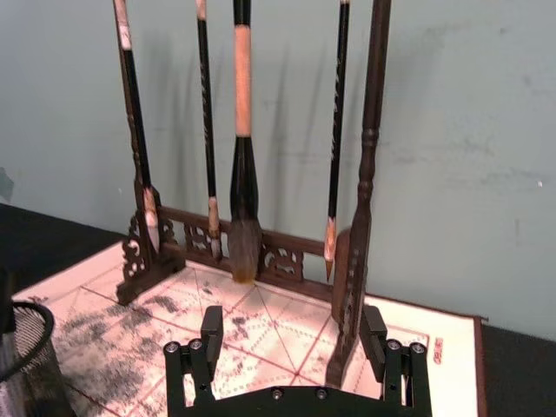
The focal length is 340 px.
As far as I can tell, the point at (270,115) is 0.398 metres from the camera.
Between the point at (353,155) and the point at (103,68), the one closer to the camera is the point at (353,155).
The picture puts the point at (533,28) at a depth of 0.278 metres.
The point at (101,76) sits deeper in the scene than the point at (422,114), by 0.155 metres.
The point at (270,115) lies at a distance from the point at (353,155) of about 0.106 metres.
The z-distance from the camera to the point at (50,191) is 0.616 metres.
